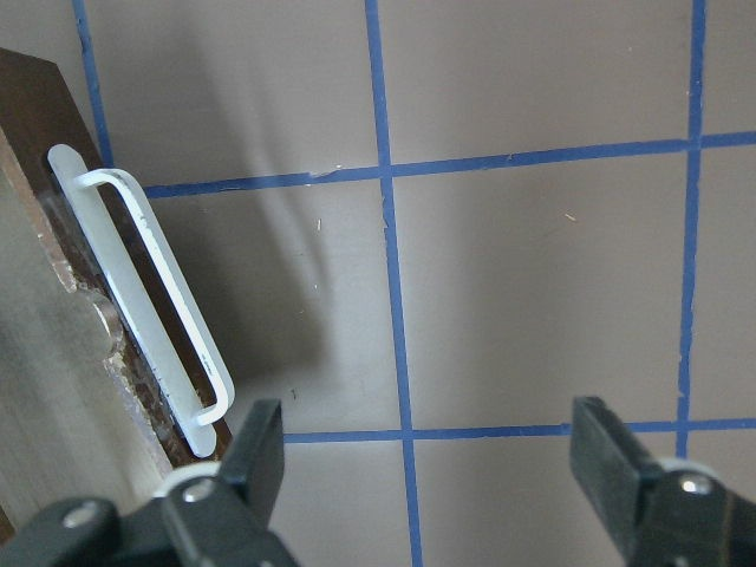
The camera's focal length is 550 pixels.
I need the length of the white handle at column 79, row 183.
16.3 cm
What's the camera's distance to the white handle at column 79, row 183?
31.3 cm
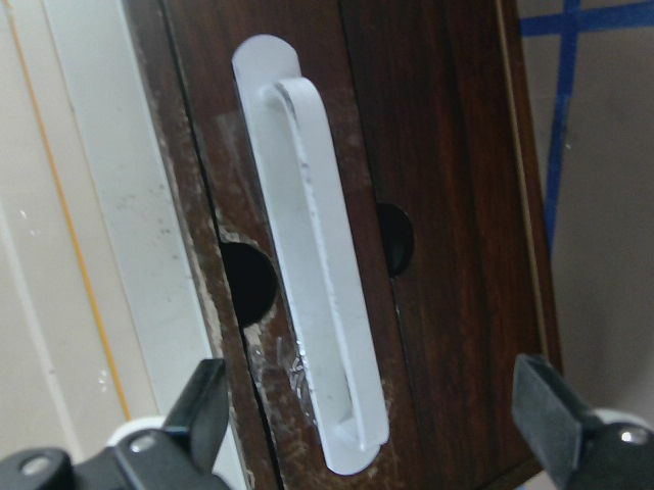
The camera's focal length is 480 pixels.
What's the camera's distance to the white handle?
19.9 cm
